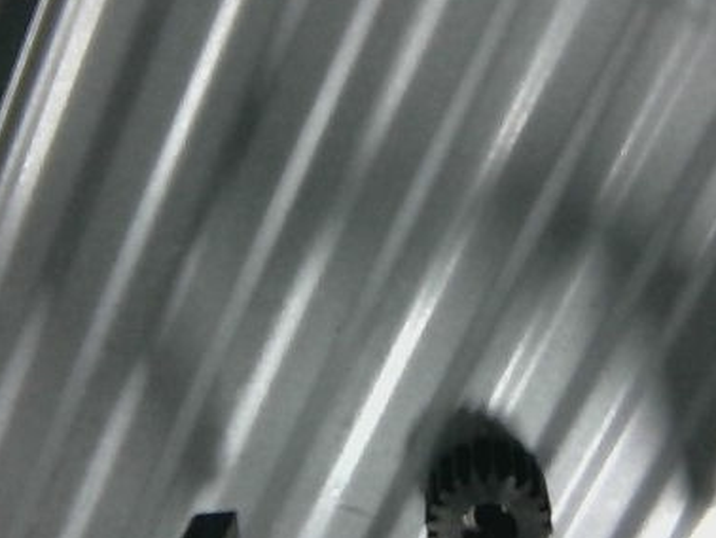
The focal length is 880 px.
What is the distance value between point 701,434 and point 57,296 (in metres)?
0.114

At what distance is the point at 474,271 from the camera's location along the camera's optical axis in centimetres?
14.8

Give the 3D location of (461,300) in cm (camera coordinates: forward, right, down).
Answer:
(15.0, 1.8, 0.5)

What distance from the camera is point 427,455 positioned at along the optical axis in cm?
15.8

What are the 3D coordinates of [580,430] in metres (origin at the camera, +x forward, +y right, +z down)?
(0.154, 0.039, 0.028)

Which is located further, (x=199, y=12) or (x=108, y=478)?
(x=108, y=478)

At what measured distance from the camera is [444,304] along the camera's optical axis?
15.0 centimetres

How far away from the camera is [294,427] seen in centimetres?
15.9

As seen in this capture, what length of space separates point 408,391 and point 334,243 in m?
0.029

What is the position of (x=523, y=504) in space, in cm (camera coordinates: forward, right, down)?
(14.5, 2.7, 3.9)

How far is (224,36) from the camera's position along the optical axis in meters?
0.142

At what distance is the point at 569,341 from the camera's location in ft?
0.492

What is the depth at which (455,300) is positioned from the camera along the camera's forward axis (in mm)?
150

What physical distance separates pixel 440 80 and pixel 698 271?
0.054m

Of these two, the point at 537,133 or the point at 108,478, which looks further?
the point at 108,478

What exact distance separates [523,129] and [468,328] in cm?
3.5

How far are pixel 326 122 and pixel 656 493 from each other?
8.7 centimetres

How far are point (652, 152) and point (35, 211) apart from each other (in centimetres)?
10.3

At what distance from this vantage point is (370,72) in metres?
0.142

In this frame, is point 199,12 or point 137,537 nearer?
point 199,12

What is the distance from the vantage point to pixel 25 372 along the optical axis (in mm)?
160
